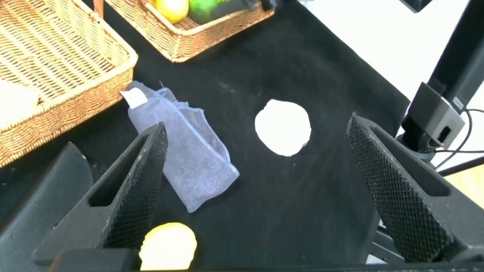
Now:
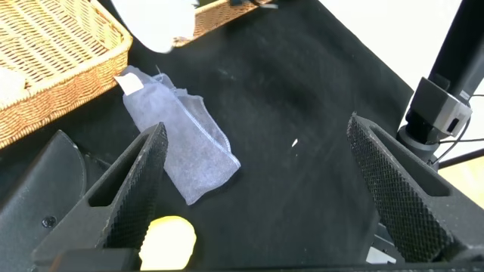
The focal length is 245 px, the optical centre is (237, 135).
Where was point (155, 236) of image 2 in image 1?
[157, 242]
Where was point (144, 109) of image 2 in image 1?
[148, 121]
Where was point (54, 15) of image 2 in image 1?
[66, 35]
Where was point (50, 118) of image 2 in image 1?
[60, 130]
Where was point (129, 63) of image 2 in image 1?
[134, 79]
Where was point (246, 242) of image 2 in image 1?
[246, 248]
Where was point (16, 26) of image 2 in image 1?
[31, 47]
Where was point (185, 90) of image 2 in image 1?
[187, 103]
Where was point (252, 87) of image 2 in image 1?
[250, 99]
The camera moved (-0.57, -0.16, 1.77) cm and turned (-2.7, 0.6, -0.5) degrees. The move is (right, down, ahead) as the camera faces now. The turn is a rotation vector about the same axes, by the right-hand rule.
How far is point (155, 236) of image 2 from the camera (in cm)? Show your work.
Same point in image 1: (157, 242)
Lens distortion: small
With the camera's turn undone = (157, 242) rotated by (2.7, -0.6, 0.5) degrees = (155, 228)
Shift in y = 228 - 236 = -8 px, too small to triangulate
Depth ≈ 24.4 cm
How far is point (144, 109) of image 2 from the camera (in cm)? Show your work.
Same point in image 1: (148, 121)
Lens distortion: small
With the camera's turn undone = (148, 121) rotated by (2.7, -0.6, 0.5) degrees = (145, 109)
Shift in x = 145 - 144 = 1 px, too small to triangulate
Depth ≈ 32.5 cm
